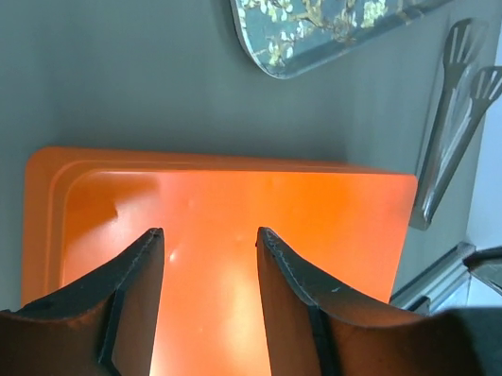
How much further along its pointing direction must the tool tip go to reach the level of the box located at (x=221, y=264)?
Roughly 2.1 centimetres.
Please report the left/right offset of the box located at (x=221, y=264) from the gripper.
Right 0.7 centimetres.
